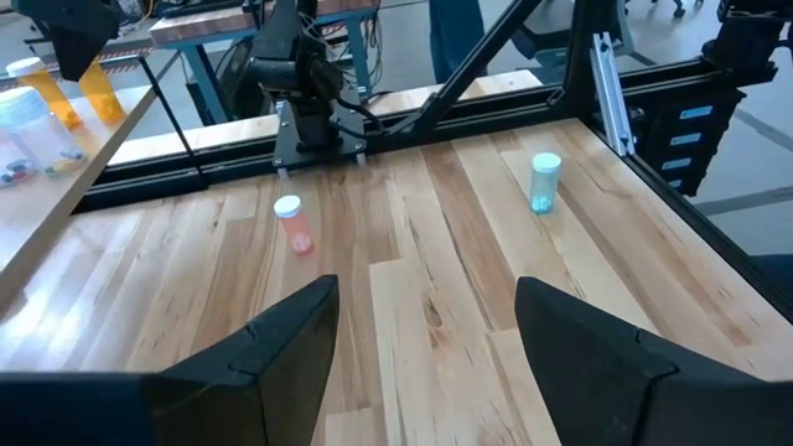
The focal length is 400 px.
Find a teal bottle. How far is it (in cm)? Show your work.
Location: (544, 182)
Endpoints: (543, 214), (546, 153)
Apparent size = √((546 - 543)² + (214 - 153)²) = 61 px
Physical size ≈ 6.5 cm
Depth = focal length × physical size / apparent size = 400 × 6.5 / 61 = 42.6 cm
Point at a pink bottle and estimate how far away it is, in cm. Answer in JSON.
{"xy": [291, 223], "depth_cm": 39.4}
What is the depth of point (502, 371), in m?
0.302
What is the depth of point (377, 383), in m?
0.307
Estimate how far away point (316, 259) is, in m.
0.416
